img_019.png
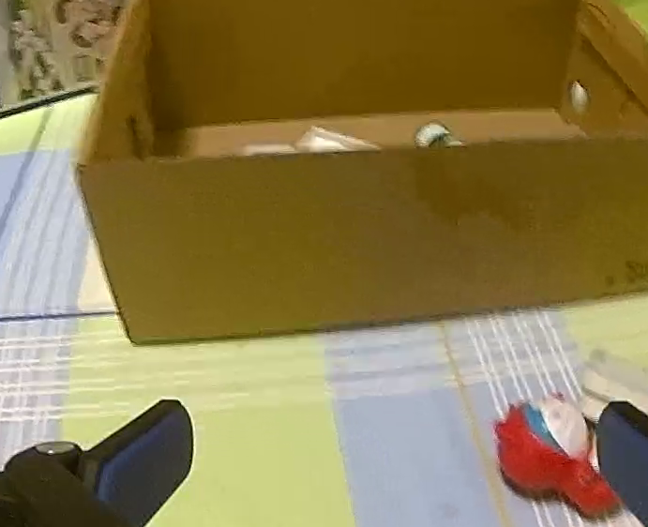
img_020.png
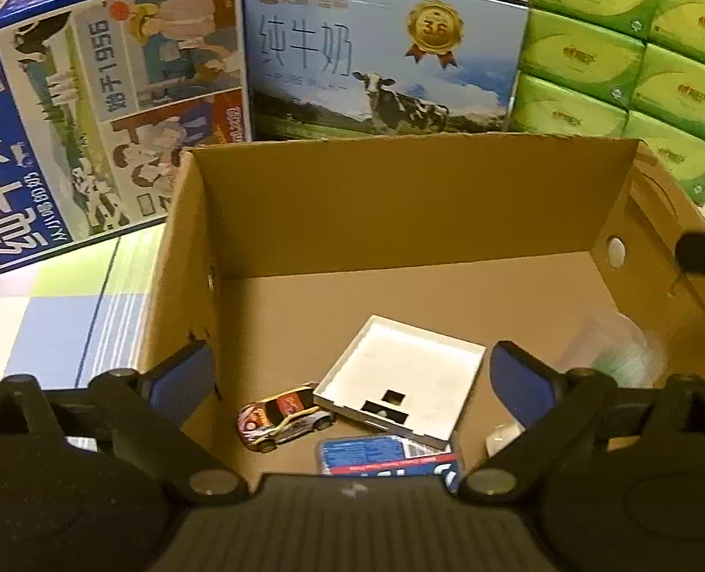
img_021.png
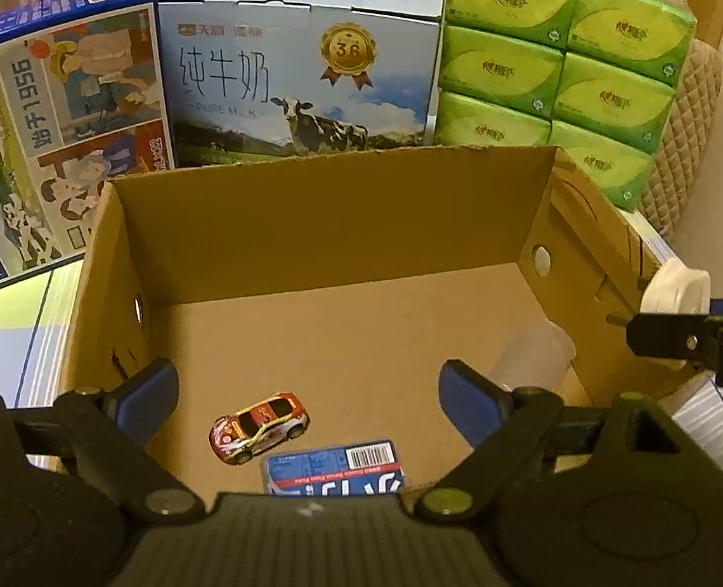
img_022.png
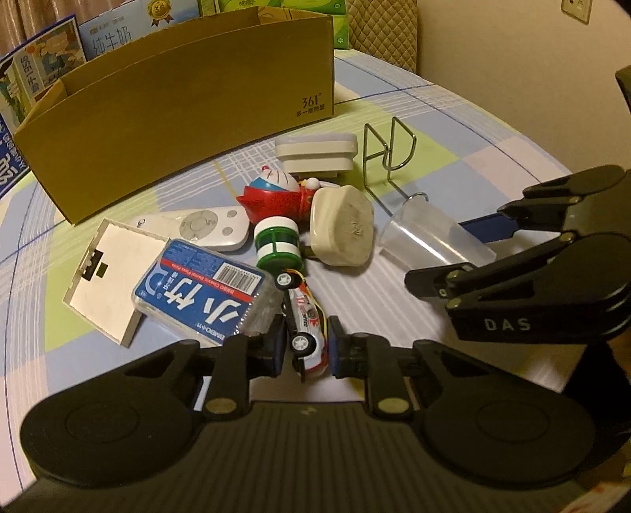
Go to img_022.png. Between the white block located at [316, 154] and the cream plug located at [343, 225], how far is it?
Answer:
2.6 in
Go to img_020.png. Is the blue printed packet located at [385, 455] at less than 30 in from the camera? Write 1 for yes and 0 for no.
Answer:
1
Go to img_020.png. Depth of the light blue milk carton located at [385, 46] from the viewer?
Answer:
I'd estimate 14.1 in.
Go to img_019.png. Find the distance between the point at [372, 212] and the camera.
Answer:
13.2 in, roughly.
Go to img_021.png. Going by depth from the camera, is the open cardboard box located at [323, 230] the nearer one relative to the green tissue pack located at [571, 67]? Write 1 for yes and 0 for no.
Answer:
1
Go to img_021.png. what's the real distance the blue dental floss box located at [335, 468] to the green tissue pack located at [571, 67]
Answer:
16.9 in or so.
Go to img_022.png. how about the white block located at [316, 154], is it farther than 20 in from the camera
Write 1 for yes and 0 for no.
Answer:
0
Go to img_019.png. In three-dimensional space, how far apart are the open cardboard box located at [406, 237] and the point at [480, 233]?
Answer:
Just about 1.6 in.
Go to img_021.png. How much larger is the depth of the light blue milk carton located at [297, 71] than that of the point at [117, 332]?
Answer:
Around 4.9 in, I think.
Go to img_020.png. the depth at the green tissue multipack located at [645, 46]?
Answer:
The depth is 14.3 in.
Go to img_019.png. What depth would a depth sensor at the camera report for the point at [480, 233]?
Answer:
Roughly 14.0 in.
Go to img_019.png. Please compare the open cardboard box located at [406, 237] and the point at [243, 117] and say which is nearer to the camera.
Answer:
The open cardboard box located at [406, 237] is closer to the camera.
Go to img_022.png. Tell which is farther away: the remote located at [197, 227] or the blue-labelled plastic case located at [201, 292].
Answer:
Looks like the remote.
